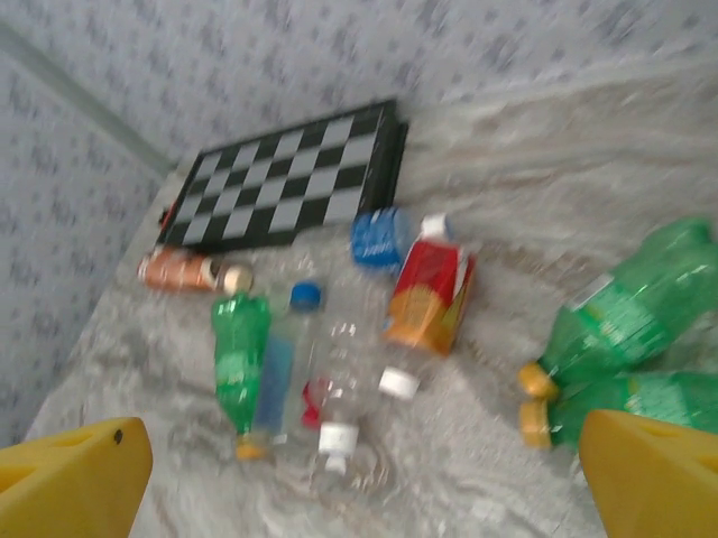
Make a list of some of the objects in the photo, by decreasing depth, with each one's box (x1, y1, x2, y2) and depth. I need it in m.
- black white chessboard: [158, 101, 407, 252], 0.568 m
- orange bottle: [137, 245, 252, 295], 0.558 m
- clear plastic bottle: [292, 224, 351, 280], 0.443 m
- green plastic bottle: [212, 294, 271, 460], 0.438 m
- clear plastic bottle: [247, 280, 322, 456], 0.402 m
- clear plastic bottle: [310, 317, 379, 474], 0.360 m
- clear plastic bottle: [378, 345, 438, 401], 0.352 m
- red juice carton: [384, 214, 476, 356], 0.350 m
- green plastic bottle: [518, 217, 718, 399], 0.274 m
- green plastic bottle: [519, 372, 718, 449], 0.238 m

